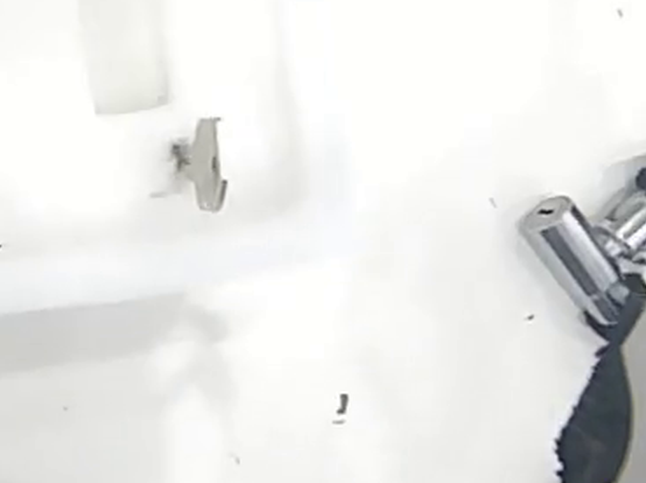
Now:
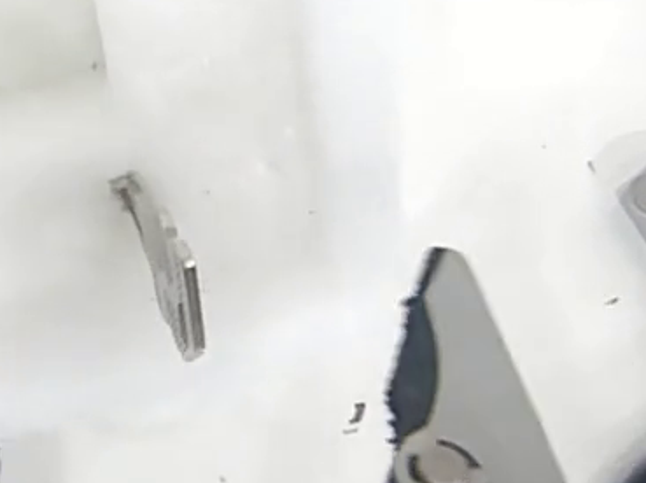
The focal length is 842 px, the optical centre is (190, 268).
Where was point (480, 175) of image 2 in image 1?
[415, 205]
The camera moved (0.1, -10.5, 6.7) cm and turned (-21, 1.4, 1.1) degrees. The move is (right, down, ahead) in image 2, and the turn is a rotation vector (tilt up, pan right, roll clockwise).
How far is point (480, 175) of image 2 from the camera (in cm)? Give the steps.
Match in image 1: (415, 205)
Lens distortion: small
Without the rotation = (415, 205) rotated by (21, -1.4, -1.1) degrees = (410, -133)
Shift in y = -133 - 175 = -308 px
Pixels from centre = -133 - 268 = -401 px
Depth = (focal length * move down - pixels from centre * move ahead) / shift = (842 * (-10.5) - (-401) * 6.7) / (-308) = (-8841 - (-2686.7)) / (-308) = -6154.3 / (-308) = 20.0 cm
